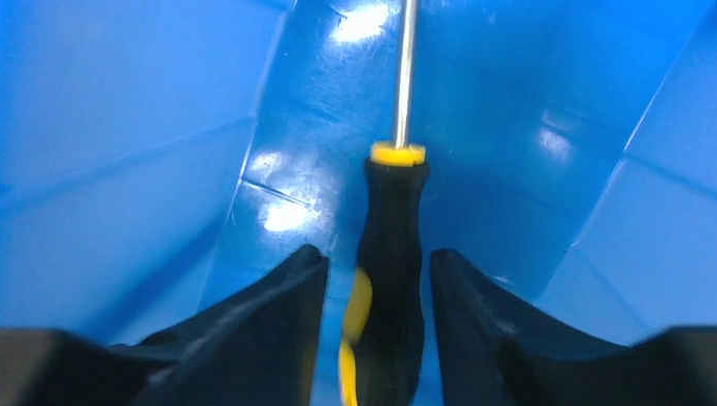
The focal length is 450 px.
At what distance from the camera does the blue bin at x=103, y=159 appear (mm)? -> approx. 85 millimetres
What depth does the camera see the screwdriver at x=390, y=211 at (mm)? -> approx. 135 millimetres
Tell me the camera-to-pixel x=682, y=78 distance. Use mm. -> approx. 138 millimetres
